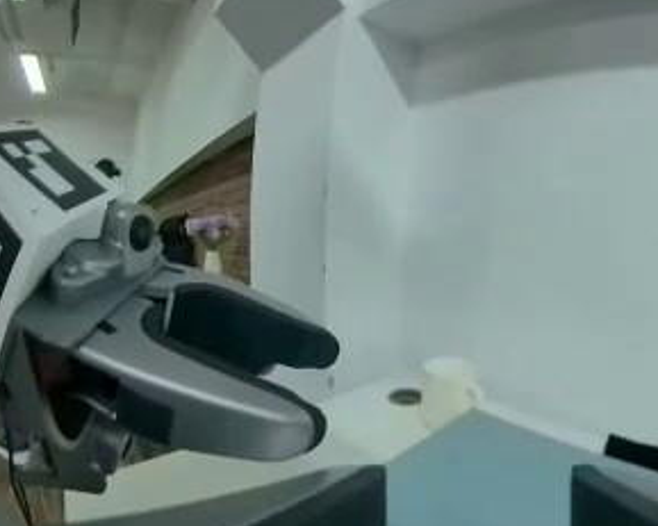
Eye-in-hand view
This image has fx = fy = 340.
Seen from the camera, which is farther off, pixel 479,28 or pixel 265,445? pixel 479,28
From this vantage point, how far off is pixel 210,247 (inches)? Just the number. 57.2
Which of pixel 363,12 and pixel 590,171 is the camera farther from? pixel 363,12
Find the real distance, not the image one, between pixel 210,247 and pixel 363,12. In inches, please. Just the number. 41.4
